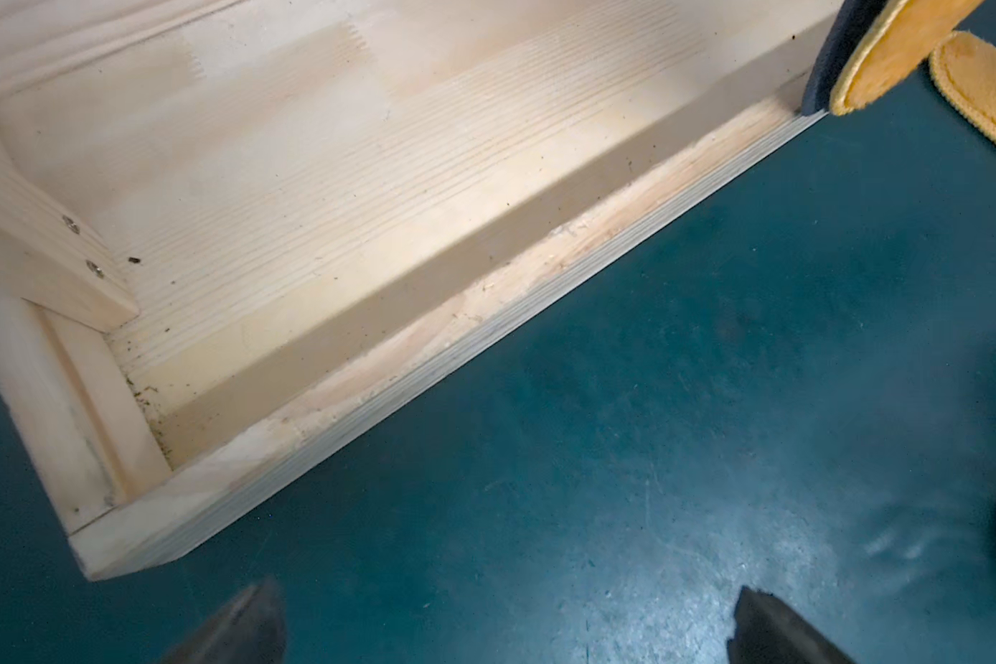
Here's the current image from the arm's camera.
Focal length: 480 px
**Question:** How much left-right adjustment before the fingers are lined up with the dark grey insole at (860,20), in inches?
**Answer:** Close to 5.2 in to the right.

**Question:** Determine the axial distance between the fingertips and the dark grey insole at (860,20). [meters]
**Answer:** Around 0.150 m to go.

